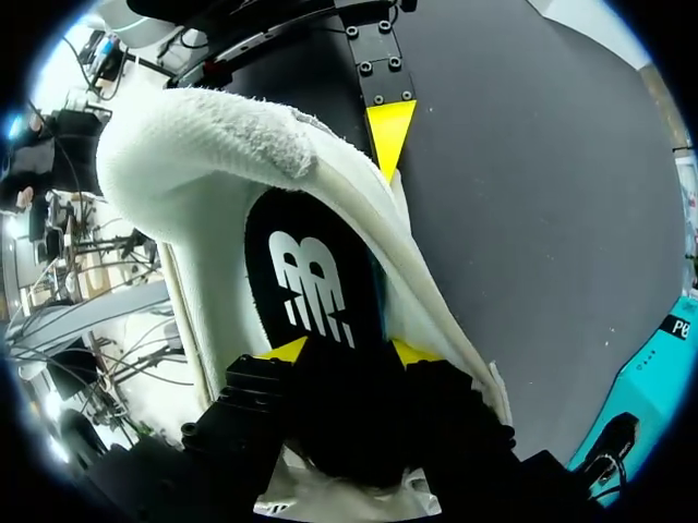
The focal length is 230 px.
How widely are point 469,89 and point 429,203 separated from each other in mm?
84

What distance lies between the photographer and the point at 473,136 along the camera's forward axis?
0.108m

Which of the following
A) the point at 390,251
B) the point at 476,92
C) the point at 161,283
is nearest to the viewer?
the point at 390,251

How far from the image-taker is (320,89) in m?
0.120

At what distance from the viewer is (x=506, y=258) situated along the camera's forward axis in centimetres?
11.4

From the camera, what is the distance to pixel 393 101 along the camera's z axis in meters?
0.075

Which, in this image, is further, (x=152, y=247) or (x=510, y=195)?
(x=152, y=247)

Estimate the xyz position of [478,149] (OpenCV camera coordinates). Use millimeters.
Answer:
(74, -62, 109)

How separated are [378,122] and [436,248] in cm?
7.4

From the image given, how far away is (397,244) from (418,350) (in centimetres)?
4.7

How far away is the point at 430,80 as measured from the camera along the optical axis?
108 mm

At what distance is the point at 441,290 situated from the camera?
0.125 metres

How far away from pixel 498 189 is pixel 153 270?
1089 millimetres

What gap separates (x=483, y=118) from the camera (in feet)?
0.344

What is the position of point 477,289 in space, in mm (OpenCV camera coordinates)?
(74, 19, 120)

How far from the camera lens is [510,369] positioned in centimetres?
12.0

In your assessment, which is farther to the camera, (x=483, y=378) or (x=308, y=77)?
(x=308, y=77)

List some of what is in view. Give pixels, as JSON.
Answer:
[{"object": "black insole", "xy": [312, 289]}]
